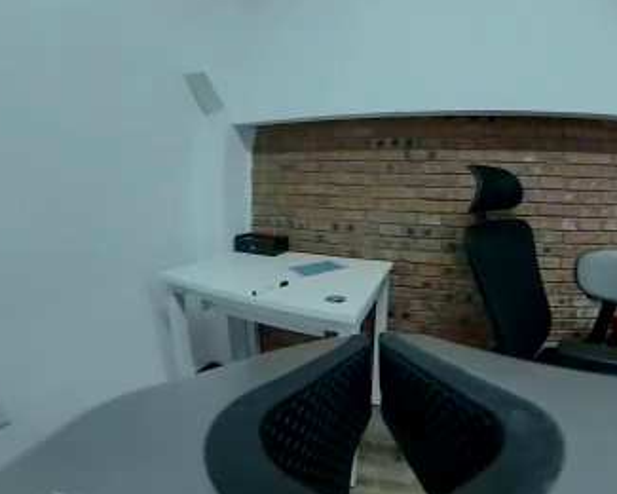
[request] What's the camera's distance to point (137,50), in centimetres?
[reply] ~99.4 centimetres
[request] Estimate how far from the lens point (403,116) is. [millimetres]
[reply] ~1167 millimetres
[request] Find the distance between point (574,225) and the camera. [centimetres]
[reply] ~91.2 centimetres
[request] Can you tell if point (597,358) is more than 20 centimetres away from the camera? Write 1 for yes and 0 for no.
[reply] 1
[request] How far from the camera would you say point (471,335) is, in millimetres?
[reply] ~1200 millimetres
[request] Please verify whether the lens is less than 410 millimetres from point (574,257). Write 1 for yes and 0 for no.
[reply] 0
